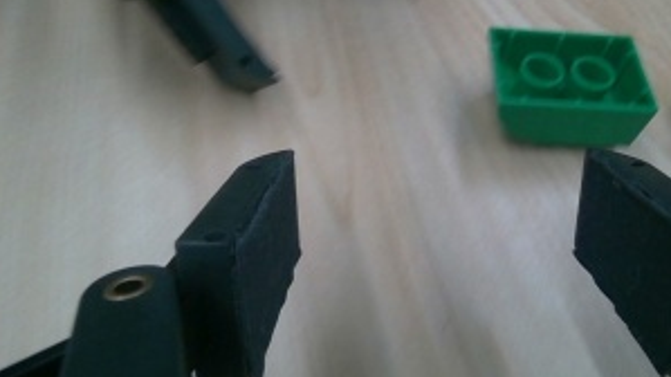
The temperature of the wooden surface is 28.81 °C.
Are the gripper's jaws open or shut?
The jaws are open, with a wide gap between them.
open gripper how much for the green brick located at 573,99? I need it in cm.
4.7
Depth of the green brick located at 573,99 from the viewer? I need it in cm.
14.8
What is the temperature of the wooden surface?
28.81 °C
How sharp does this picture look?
Rather soft and blurry
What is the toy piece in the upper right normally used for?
It is normally snapped together with other bricks to build things.
